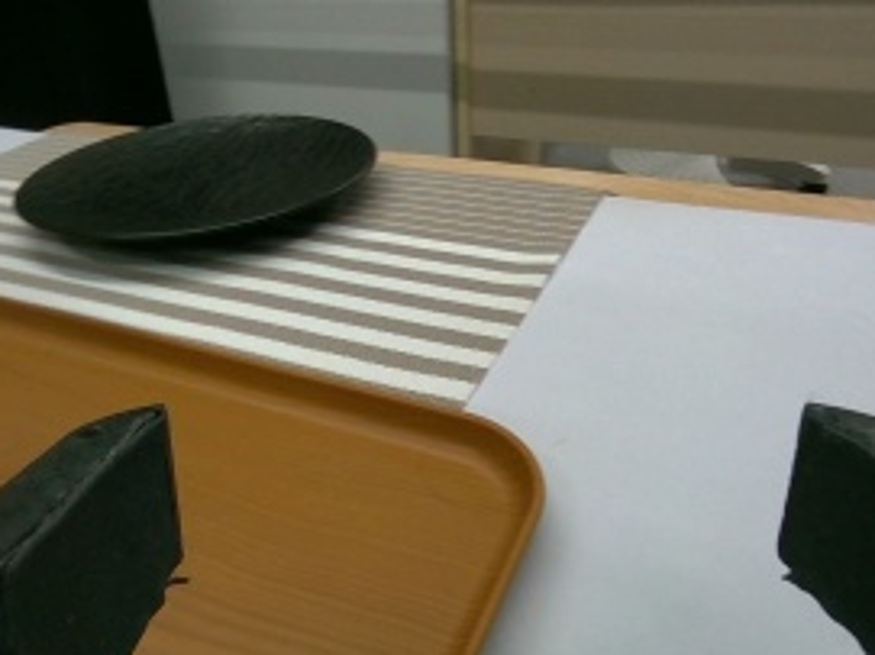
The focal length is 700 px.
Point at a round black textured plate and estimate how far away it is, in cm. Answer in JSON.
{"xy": [208, 175], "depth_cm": 43.8}
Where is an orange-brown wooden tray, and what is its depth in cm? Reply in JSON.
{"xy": [360, 495], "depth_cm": 21.3}
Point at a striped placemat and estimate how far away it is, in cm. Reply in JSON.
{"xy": [382, 298], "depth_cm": 31.8}
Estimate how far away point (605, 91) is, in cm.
133.2
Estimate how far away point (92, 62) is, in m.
1.182
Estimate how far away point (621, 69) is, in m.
1.297
